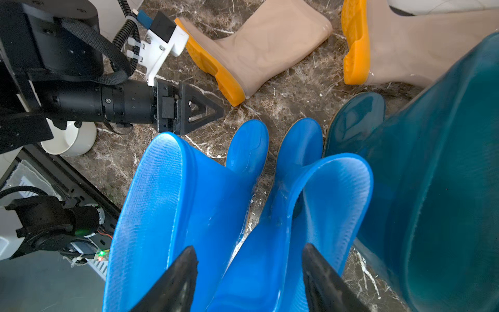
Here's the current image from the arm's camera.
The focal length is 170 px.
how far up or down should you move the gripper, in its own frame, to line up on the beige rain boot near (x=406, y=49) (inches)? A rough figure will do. It's 4 in up.
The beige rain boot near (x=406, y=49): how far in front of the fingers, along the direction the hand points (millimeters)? 320 mm in the pointing direction.
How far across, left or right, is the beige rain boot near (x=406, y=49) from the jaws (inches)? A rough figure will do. About 12 in right.
